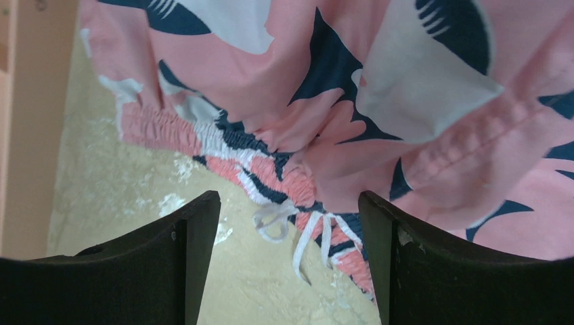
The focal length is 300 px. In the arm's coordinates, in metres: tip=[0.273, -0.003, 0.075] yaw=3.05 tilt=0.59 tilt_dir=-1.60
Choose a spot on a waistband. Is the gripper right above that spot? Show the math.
Waistband: at (271, 172)
Going straight down, the gripper lands at: (292, 172)
Offset right in the picture ≈ -0.013 m
Offset up in the picture ≈ -0.002 m
Picture right, in the arm's axes = (cos(yaw), sin(yaw)) = (cos(3.05), sin(3.05)) = (-0.996, 0.091)
Picture up, in the arm's axes = (-sin(yaw), cos(yaw)) = (-0.091, -0.996)
Move = offset right * picture right + offset up * picture up = -0.013 * (-0.996, 0.091) + (-0.002) * (-0.091, -0.996) = (0.013, 0.001) m
Target = tip + move = (0.273, -0.003) + (0.013, 0.001) = (0.286, -0.002) m
Length of the move = sqrt(0.013^2 + 0.001^2) = 0.013 m
Lined up (within 0.02 m)? 0.013 < 0.02, so yes
